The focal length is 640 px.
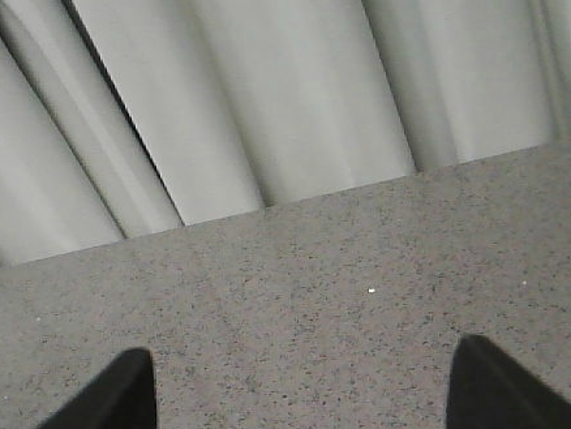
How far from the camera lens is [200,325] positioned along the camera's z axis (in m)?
0.554

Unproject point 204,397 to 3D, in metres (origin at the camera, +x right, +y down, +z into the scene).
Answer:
(-0.061, 0.136, 0.478)

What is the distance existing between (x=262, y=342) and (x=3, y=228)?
16.51 inches

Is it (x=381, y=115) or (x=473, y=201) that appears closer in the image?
(x=473, y=201)

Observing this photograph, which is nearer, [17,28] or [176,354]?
[176,354]

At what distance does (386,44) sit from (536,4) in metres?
0.137

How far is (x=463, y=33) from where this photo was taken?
576 mm

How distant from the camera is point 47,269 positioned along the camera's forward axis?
737 mm

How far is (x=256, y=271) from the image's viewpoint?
59.5 centimetres

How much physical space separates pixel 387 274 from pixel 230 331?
0.140 metres

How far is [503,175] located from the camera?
0.600m

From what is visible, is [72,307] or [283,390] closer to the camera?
[283,390]

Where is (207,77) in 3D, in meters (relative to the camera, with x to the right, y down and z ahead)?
(-0.077, -0.136, 0.638)

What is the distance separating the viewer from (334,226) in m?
0.620

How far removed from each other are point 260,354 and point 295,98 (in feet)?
0.883

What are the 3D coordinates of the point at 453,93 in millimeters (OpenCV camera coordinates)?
(161, -116, 609)

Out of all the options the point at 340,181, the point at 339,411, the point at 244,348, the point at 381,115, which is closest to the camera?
the point at 339,411

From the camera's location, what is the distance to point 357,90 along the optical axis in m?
0.612

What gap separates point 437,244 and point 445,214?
4.6 centimetres

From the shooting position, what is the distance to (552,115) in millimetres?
620

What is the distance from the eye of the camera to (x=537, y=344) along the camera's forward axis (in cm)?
41.7

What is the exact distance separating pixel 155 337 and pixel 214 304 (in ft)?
0.188

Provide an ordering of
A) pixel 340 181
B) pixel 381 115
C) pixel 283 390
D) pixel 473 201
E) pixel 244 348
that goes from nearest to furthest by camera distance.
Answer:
pixel 283 390 → pixel 244 348 → pixel 473 201 → pixel 381 115 → pixel 340 181
